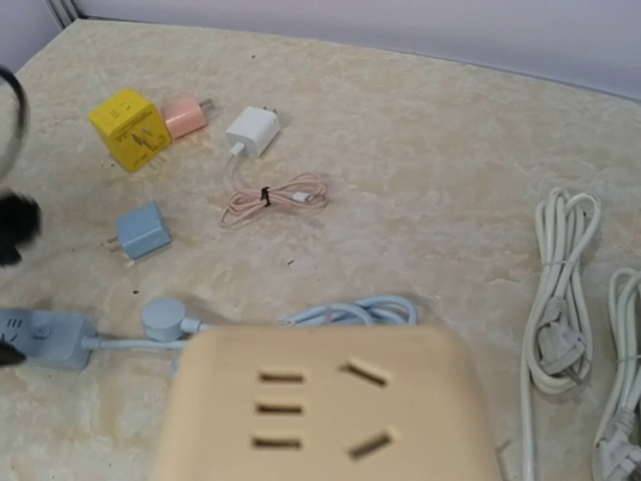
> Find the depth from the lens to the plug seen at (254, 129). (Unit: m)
0.51 m
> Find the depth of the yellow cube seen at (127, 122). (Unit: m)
0.50 m
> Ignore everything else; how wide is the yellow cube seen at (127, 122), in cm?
7 cm
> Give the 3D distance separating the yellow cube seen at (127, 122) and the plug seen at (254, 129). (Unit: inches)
5 in
